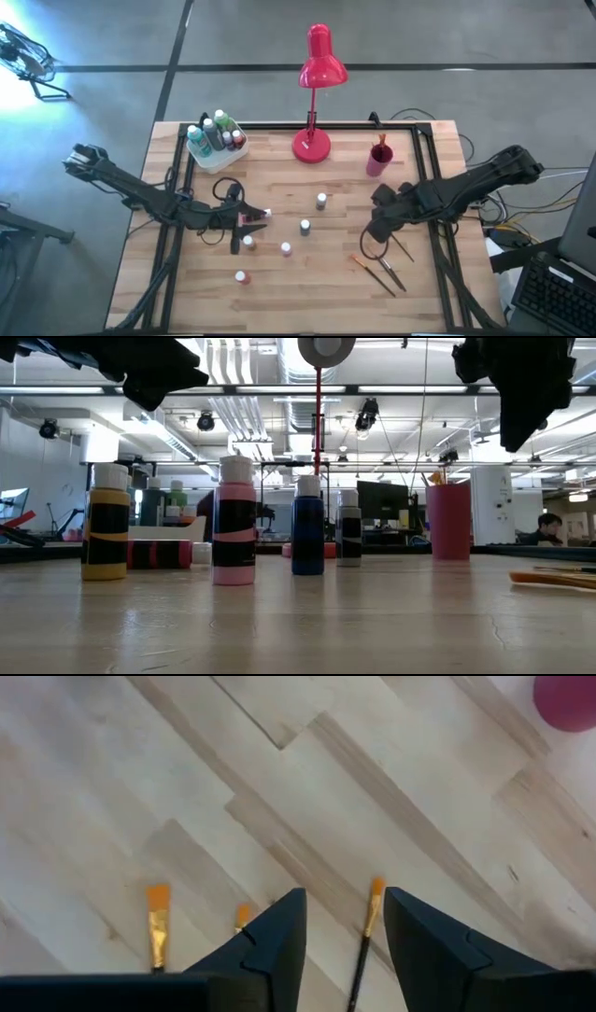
### To grab the black-handled brush located at (367, 927), do I steer left or right?
right

### How far is the black-handled brush located at (367, 927) in front of your fingers, counting only the gripper's forward direction?
4.3 inches

### Wrist camera view: which way, up or down, to aim the gripper at the black-handled brush located at (367, 927)?
down

